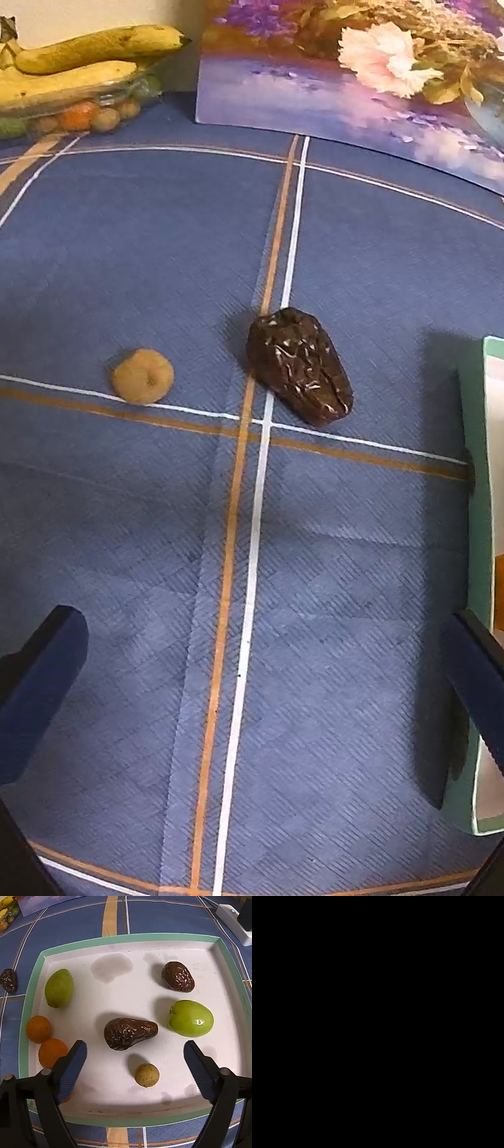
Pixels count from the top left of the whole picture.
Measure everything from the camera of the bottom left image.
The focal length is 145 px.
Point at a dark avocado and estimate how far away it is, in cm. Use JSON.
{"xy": [130, 1034], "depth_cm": 13.9}
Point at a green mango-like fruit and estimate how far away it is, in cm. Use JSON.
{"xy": [58, 988], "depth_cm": 15.5}
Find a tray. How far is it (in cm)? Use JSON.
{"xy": [111, 940], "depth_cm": 19.6}
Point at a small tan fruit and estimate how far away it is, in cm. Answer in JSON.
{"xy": [147, 1074], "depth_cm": 12.7}
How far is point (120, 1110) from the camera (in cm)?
13.3
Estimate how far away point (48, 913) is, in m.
0.284
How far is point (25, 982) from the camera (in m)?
0.204
